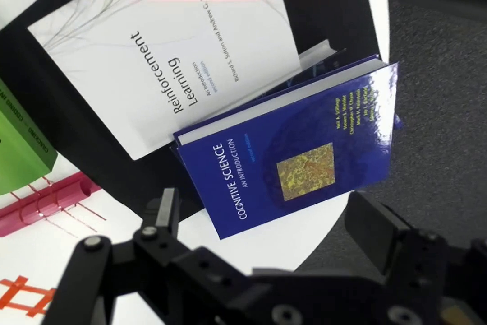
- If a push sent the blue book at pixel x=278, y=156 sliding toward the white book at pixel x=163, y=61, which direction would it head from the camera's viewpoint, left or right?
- Left.
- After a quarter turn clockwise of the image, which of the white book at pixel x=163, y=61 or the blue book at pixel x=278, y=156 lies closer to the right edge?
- The white book.
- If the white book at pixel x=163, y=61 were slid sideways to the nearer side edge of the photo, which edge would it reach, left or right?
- Left.
